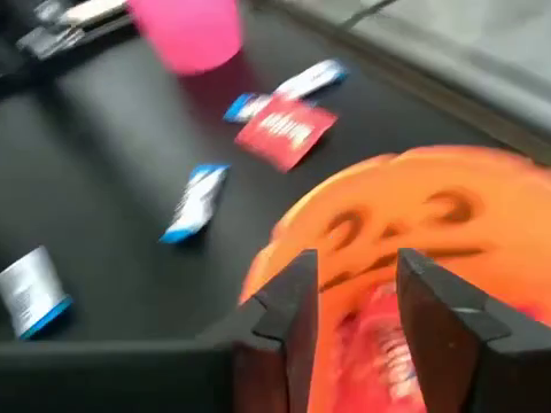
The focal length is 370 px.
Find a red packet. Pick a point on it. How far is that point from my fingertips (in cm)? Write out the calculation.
Where the fingertips would meet: pixel (359, 266), depth ≈ 10.9 cm
Red packet: pixel (284, 131), depth ≈ 40.7 cm
Ahead = object depth - fingertip depth = 40.7 - 10.9 = 29.8 cm
Right of the fingertips ≈ -5.3 cm
Down from the fingertips ≈ -9.7 cm
Distance = sqrt(ahead^2 + right^2 + down^2) = sqrt(29.8^2 + (-5.3)^2 + (-9.7)^2) = 31.8 cm
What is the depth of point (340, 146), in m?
0.403
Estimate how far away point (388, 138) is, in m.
0.404
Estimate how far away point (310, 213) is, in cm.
19.5
